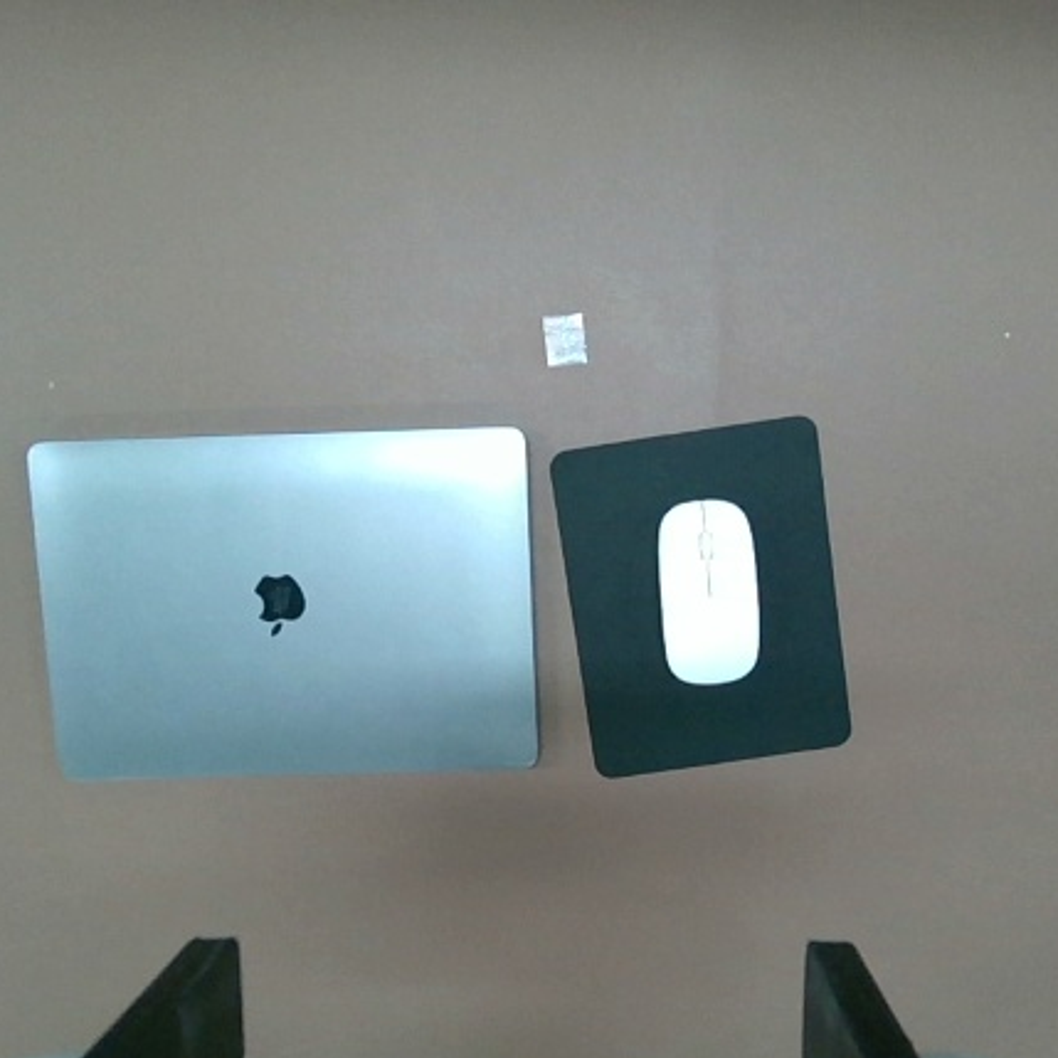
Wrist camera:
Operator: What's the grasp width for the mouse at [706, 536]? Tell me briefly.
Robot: The real width of the mouse at [706, 536] is roughly 58 mm.
